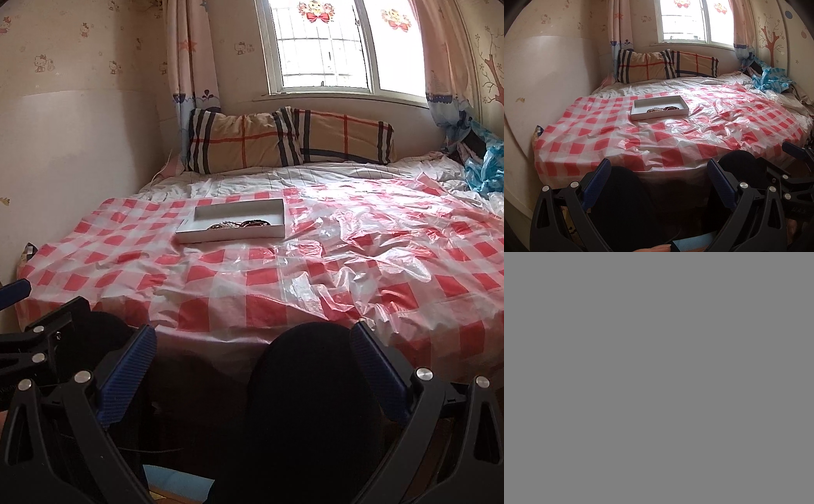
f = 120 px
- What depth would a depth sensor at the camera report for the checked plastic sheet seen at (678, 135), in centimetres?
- Roughly 42.7 cm.
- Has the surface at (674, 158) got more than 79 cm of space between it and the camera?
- No.
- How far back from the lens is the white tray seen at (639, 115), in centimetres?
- Roughly 57.4 cm.
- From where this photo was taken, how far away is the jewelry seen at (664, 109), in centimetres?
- Roughly 63.3 cm.
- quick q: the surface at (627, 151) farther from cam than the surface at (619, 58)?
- No.
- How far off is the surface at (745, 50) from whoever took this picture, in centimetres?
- Roughly 101.4 cm.
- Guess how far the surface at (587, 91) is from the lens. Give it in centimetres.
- Roughly 102.0 cm.
